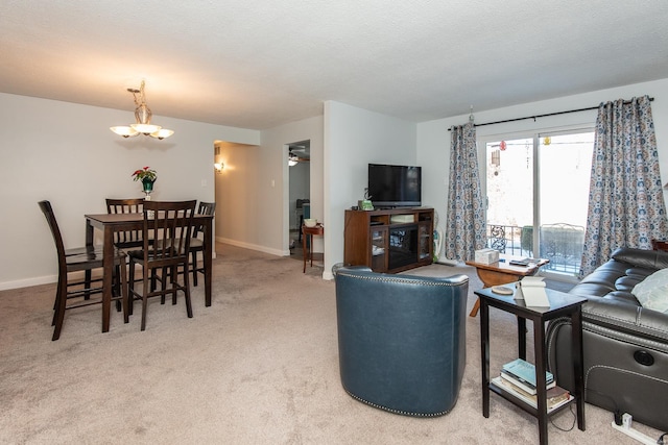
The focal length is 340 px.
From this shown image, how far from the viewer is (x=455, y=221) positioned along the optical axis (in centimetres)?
512

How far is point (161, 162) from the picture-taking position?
5.08 metres

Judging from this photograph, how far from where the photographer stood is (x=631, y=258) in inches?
112

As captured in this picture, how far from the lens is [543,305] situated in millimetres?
1390

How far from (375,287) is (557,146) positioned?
410cm

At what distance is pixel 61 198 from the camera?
4.26 meters

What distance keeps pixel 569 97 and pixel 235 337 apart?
15.2 ft

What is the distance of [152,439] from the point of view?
4.88 ft

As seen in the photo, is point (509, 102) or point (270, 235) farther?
point (270, 235)

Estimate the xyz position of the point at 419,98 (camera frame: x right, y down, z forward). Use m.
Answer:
(1.06, -1.55, 4.20)

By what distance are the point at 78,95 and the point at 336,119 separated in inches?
120

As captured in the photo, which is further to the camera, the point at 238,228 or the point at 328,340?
the point at 238,228

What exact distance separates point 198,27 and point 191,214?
1.44 metres

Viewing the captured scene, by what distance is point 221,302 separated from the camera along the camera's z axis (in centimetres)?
340

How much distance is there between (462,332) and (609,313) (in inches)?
26.1

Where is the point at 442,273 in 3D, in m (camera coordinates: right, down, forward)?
(1.48, 0.70, 4.61)

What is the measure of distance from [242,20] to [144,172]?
2424mm

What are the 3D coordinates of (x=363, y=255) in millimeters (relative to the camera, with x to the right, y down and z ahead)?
(371, 416, 4199)

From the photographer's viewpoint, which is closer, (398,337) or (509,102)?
(398,337)

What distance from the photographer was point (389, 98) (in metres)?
4.18

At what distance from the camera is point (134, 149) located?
4.84 meters

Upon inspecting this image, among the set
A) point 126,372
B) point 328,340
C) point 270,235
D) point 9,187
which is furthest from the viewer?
point 270,235

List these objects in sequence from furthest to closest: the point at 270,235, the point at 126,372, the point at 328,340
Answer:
the point at 270,235 → the point at 328,340 → the point at 126,372
